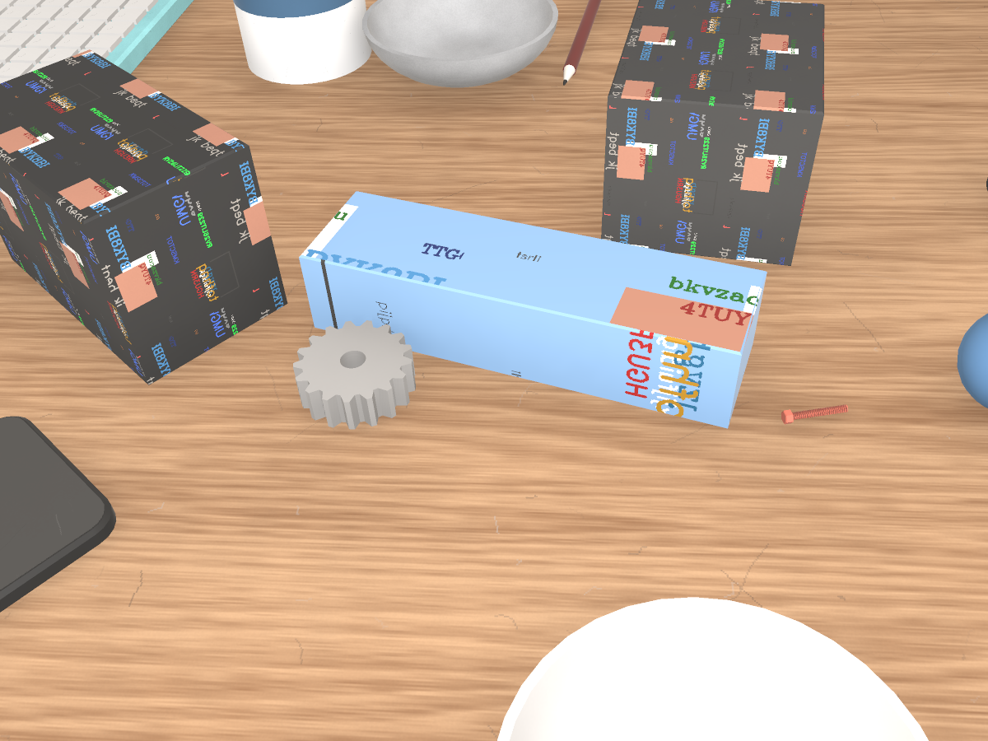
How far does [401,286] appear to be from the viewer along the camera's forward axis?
1.211 ft

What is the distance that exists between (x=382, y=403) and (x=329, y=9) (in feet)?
0.931

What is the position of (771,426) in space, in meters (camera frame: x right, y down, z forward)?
(0.103, 0.021, 0.356)

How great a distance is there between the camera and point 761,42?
1.364 feet

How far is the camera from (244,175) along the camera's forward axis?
0.369 meters

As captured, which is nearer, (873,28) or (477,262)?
(477,262)

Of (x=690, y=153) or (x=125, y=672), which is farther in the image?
(x=690, y=153)

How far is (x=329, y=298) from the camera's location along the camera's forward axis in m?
0.389

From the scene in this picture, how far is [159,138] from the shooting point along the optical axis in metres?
0.368

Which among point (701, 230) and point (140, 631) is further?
point (701, 230)

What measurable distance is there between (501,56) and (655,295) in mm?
222

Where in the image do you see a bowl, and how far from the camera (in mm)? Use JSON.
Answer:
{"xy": [459, 38], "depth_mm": 590}

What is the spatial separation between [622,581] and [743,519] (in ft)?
0.161

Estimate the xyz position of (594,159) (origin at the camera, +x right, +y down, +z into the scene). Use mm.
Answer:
(51, -108, 493)

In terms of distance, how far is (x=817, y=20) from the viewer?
0.429 m

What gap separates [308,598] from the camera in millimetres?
310

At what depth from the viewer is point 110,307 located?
362 mm

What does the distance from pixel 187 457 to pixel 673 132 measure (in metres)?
0.230
